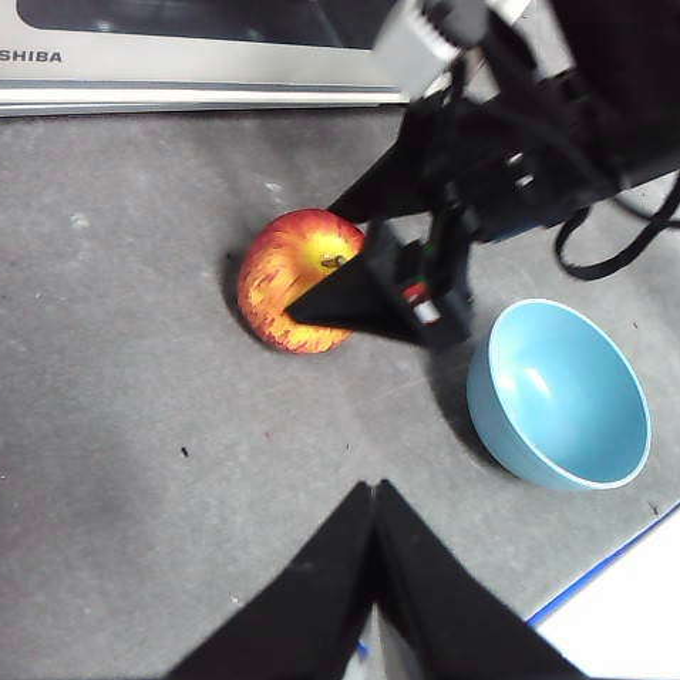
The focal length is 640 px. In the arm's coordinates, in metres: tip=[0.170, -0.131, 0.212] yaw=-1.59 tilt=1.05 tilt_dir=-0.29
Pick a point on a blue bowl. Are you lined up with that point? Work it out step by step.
Blue bowl: at (558, 396)
Where the gripper would land, going straight down: (172, 671)
Error right in the image ≈ 0.223 m
Error up in the image ≈ 0.182 m
Image right, in the arm's axes = (cos(yaw), sin(yaw)) = (cos(-1.59), sin(-1.59)) = (-0.019, -1.000)
Image up, in the arm's axes = (-sin(yaw), cos(yaw)) = (1.000, -0.019)
Move = error right × image right + error up × image up = 0.223 × (-0.019, -1.000) + 0.182 × (1.000, -0.019) = (0.178, -0.226) m
New position = tip + move = (0.170, -0.131) + (0.178, -0.226) = (0.348, -0.357) m
Length of the move = √(0.178² + (-0.226)²) = 0.288 m
Lined up (within 0.02 m)? 0.288 ≥ 0.02, so no
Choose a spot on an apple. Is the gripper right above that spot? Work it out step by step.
Apple: at (290, 273)
Where the gripper would land, going straight down: (172, 671)
Error right in the image ≈ 0.013 m
Error up in the image ≈ 0.169 m
Image right, in the arm's axes = (cos(yaw), sin(yaw)) = (cos(-1.59), sin(-1.59)) = (-0.019, -1.000)
Image up, in the arm's axes = (-sin(yaw), cos(yaw)) = (1.000, -0.019)
Move = error right × image right + error up × image up = 0.013 × (-0.019, -1.000) + 0.169 × (1.000, -0.019) = (0.169, -0.016) m
New position = tip + move = (0.170, -0.131) + (0.169, -0.016) = (0.339, -0.147) m
Length of the move = √(0.169² + (-0.016)²) = 0.170 m
Lined up (within 0.02 m)? 0.170 ≥ 0.02, so no
